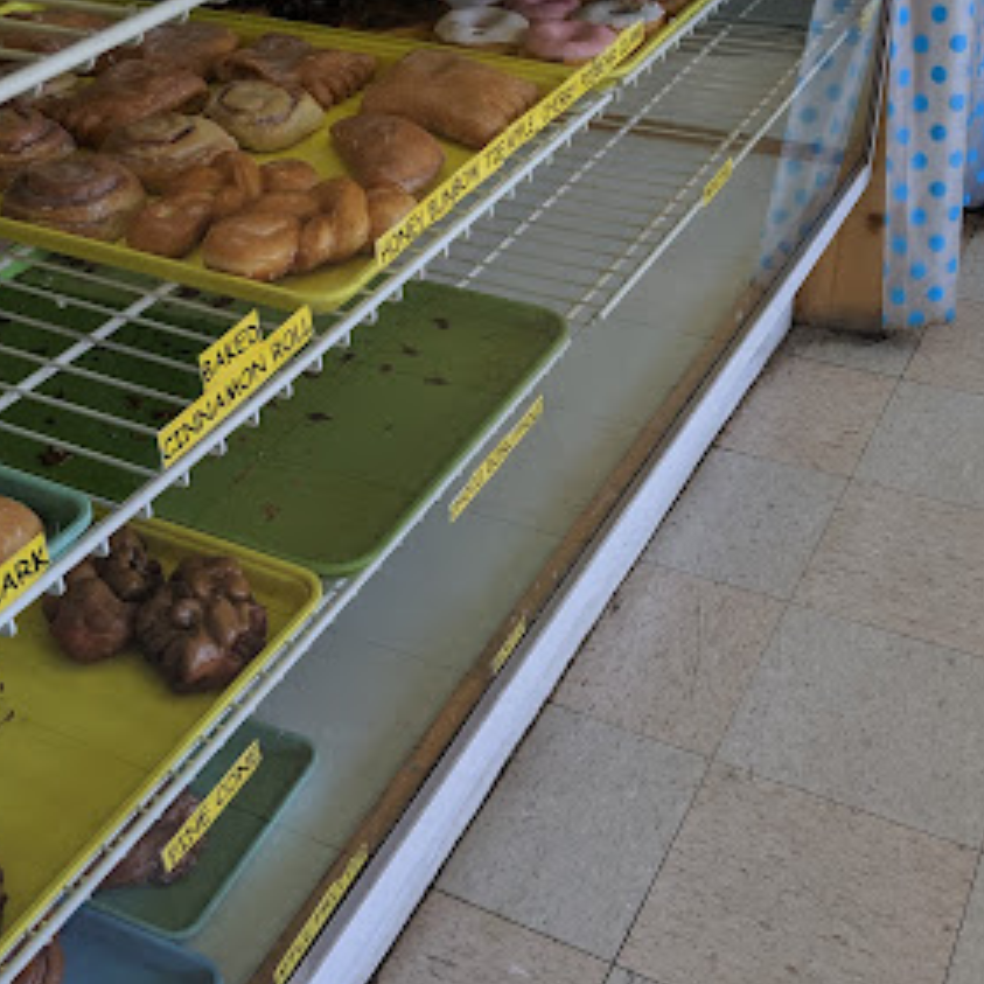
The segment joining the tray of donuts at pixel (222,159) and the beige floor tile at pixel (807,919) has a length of 79 cm.
